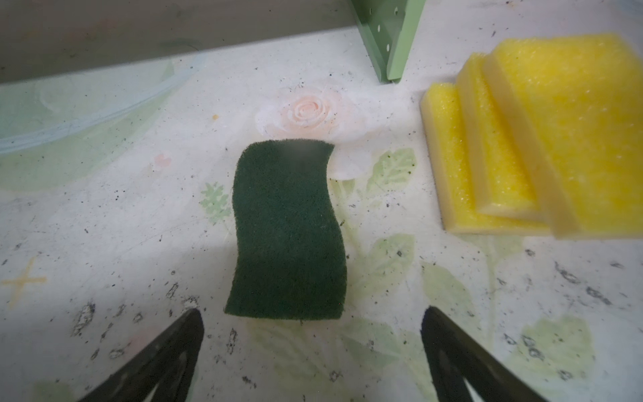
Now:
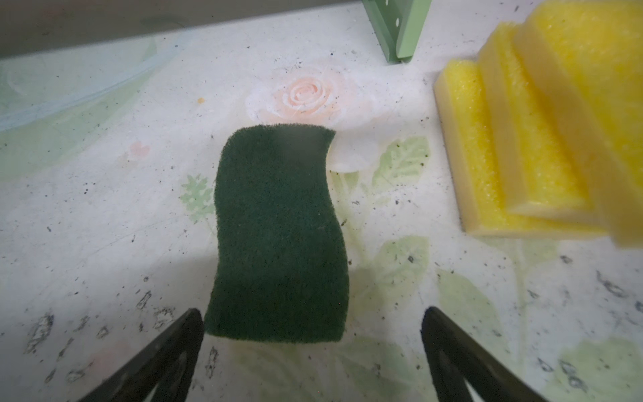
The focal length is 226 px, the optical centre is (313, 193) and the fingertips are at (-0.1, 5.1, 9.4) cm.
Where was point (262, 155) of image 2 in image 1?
[272, 166]
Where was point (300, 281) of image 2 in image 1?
[306, 270]
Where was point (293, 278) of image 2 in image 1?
[301, 268]
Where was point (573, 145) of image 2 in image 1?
[524, 158]
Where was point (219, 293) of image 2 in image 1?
[239, 281]
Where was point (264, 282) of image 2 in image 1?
[276, 271]
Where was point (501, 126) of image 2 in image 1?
[473, 141]
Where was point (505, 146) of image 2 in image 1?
[475, 158]
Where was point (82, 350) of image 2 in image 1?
[120, 332]
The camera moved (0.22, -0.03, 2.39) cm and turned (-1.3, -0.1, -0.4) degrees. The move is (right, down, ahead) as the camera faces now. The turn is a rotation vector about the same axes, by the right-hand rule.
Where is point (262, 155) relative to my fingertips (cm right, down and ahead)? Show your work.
In image 1: (272, 166)
Lens distortion: small, but non-square pixels can throw off triangulation
Estimated depth ~ 13.4 cm
Right of the camera ~ -3.0 cm
Down from the camera ~ -2.1 cm
Offset = (right, down, depth) - fingertips = (-3.0, -2.1, 13.4) - (-0.1, 5.1, 9.4) = (-2.9, -7.2, 4.0) cm
Between the fingers? no
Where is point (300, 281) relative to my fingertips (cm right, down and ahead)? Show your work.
In image 1: (306, 270)
Lens distortion: small
With the camera's turn undone = (306, 270) rotated by (1.3, 0.1, 0.4) degrees = (306, 264)
Parallax in y = 264 - 281 = -17 px
Pixels from centre = 264 - 193 = 71 px
Depth = (focal length * move down - pixels from centre * move ahead) / parallax = (226 * (-0.03) - 71 * 2.39) / (-17) = (-6.78 - 169.69) / (-17) = -176.47 / (-17) = 10.4 cm
Right of the camera ~ -0.6 cm
Down from the camera ~ 3.8 cm
Offset = (right, down, depth) - fingertips = (-0.6, 3.8, 10.4) - (-0.1, 5.1, 9.4) = (-0.5, -1.3, 1.0) cm
Between the fingers? maybe
